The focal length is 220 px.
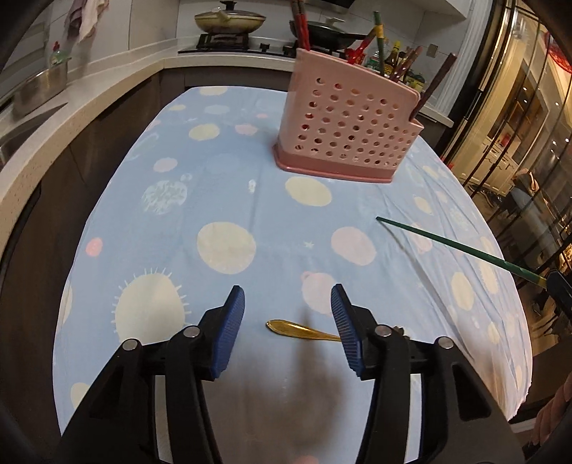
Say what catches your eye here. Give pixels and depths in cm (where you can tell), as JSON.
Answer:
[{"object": "chopstick", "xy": [455, 245]}, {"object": "table", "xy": [118, 228], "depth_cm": 16.5}, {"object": "blue planet-print tablecloth", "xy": [222, 199], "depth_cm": 21.2}, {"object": "gold spoon", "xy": [300, 328], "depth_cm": 15.2}]

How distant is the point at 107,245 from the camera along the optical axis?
151 millimetres

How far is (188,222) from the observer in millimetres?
187

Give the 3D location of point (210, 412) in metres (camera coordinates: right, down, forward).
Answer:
(-0.050, 0.118, 0.101)

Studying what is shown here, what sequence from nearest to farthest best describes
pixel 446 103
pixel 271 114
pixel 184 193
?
pixel 184 193 → pixel 271 114 → pixel 446 103

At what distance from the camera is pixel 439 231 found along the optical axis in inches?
10.49

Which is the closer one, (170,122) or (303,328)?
(303,328)

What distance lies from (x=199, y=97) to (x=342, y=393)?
0.512 m

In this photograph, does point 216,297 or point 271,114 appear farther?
point 271,114

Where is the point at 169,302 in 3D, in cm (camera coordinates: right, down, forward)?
(-8.7, 5.2, 14.1)

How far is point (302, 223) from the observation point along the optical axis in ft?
0.710

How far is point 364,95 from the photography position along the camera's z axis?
0.621 ft

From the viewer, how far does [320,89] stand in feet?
0.608

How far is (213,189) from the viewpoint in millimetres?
219

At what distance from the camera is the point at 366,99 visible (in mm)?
193

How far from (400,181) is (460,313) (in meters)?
0.225

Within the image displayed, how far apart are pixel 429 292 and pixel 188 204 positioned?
0.267 m

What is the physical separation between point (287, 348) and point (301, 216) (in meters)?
0.128
